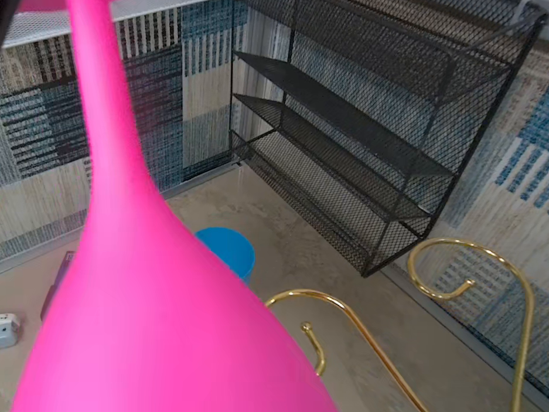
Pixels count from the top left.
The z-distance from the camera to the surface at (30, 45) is 49.9 cm.
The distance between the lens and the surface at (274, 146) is 78.9 cm.
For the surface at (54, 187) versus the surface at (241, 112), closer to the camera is the surface at (54, 187).
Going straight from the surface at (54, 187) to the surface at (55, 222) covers 7.6 cm.
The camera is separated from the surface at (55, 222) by 68.0 cm.
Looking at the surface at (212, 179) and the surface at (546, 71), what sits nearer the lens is the surface at (546, 71).
